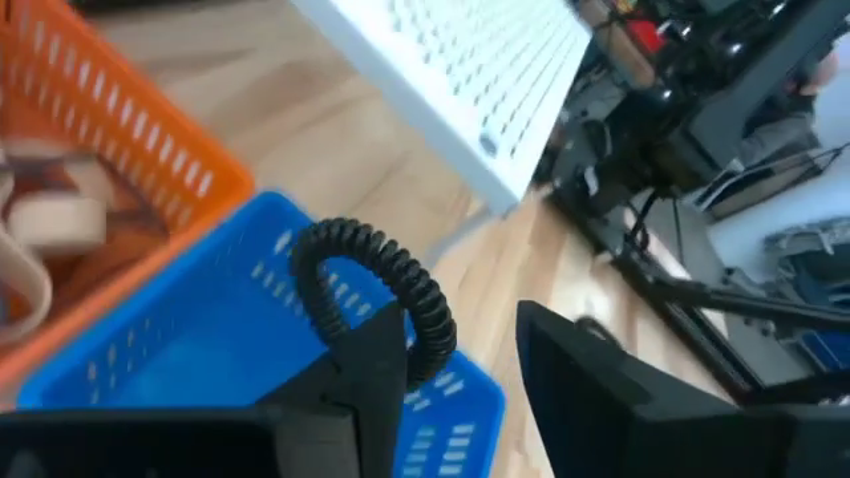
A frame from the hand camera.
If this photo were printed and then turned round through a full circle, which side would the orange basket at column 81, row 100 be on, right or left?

left

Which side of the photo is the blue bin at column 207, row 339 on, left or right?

left

